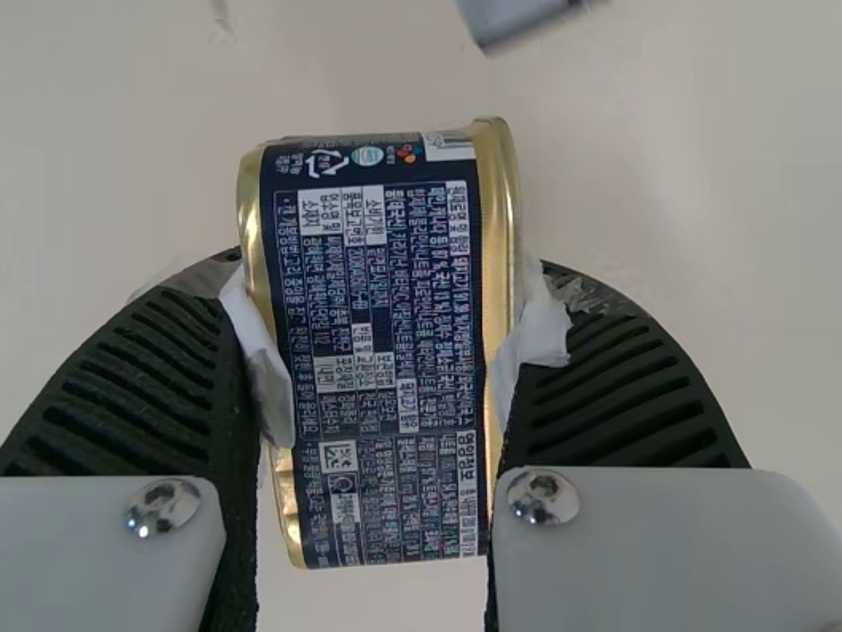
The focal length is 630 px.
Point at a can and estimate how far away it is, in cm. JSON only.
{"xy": [446, 417], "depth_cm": 10.9}
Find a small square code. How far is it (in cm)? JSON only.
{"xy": [339, 456], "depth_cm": 10.9}
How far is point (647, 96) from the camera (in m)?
0.223
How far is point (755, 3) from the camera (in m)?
0.225
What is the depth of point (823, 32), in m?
0.233
